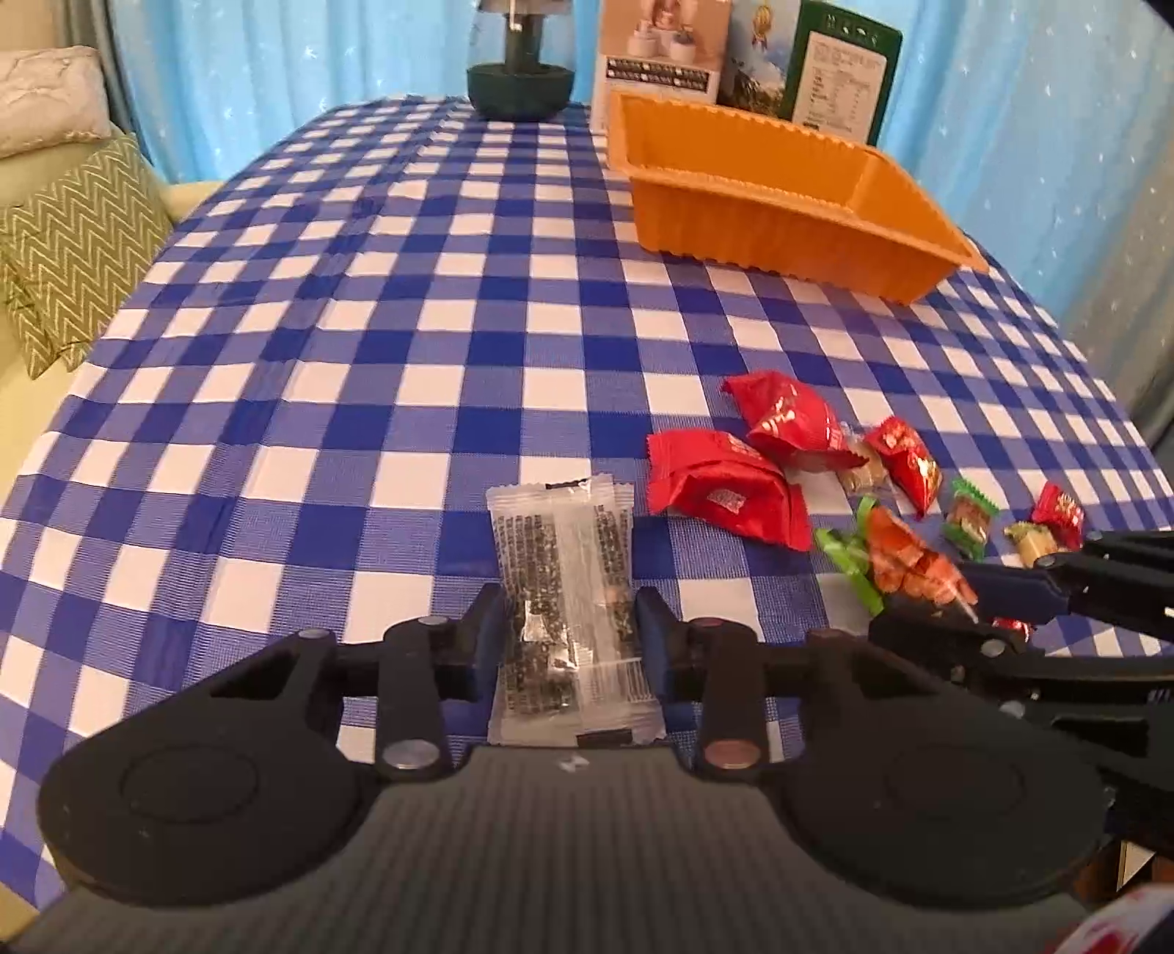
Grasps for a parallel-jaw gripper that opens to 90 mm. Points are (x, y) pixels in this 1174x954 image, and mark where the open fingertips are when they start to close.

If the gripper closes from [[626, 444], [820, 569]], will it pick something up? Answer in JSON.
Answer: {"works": true}

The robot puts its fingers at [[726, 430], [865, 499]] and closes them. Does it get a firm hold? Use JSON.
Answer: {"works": true}

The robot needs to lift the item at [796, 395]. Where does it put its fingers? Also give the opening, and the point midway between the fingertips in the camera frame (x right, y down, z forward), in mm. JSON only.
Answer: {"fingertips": [[687, 558], [721, 425]], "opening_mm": 70, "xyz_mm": [51, 8, 206]}

